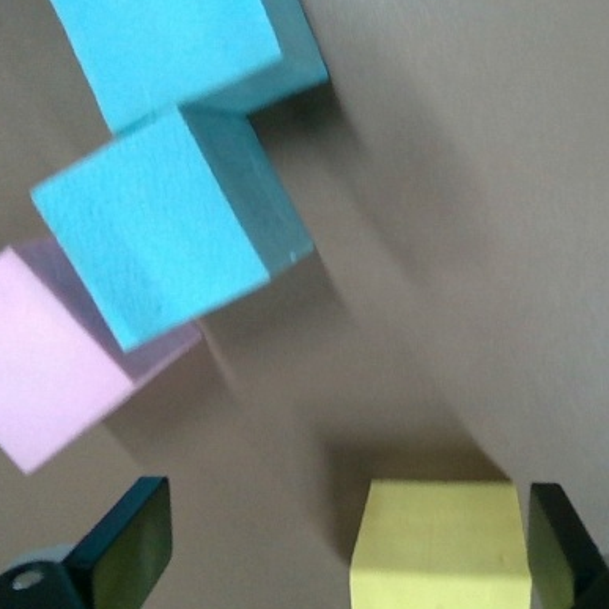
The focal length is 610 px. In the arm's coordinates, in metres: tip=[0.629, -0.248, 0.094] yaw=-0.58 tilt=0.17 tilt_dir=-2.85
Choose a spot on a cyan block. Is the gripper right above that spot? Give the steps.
Cyan block: pixel (175, 221)
Going straight down, the gripper lands at: (389, 381)
Offset right in the image ~ -0.059 m
Offset up in the image ~ 0.075 m
Image right, in the arm's axes = (cos(yaw), sin(yaw)) = (cos(-0.58), sin(-0.58)) = (0.836, -0.548)
Image up, in the arm's axes = (-sin(yaw), cos(yaw)) = (0.548, 0.836)
Move = offset right * image right + offset up * image up = -0.059 * (0.836, -0.548) + 0.075 * (0.548, 0.836) = (-0.008, 0.095) m
Goal = tip + move = (0.629, -0.248) + (-0.008, 0.095) = (0.621, -0.153) m
Distance to move = sqrt((-0.008)**2 + 0.095**2) = 0.095 m
Lined up (within 0.02 m)? 0.095 >= 0.02, so no
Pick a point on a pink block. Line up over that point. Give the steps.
Pink block: pixel (22, 348)
Going straight down, the gripper lands at: (389, 381)
Offset right in the image ~ -0.121 m
Offset up in the image ~ 0.032 m
Image right, in the arm's axes = (cos(yaw), sin(yaw)) = (cos(-0.58), sin(-0.58)) = (0.836, -0.548)
Image up, in the arm's axes = (-sin(yaw), cos(yaw)) = (0.548, 0.836)
Move = offset right * image right + offset up * image up = -0.121 * (0.836, -0.548) + 0.032 * (0.548, 0.836) = (-0.084, 0.093) m
Goal = tip + move = (0.629, -0.248) + (-0.084, 0.093) = (0.545, -0.155) m
Distance to move = sqrt((-0.084)**2 + 0.093**2) = 0.125 m
Lined up already (within 0.02 m)? 0.125 >= 0.02, so no
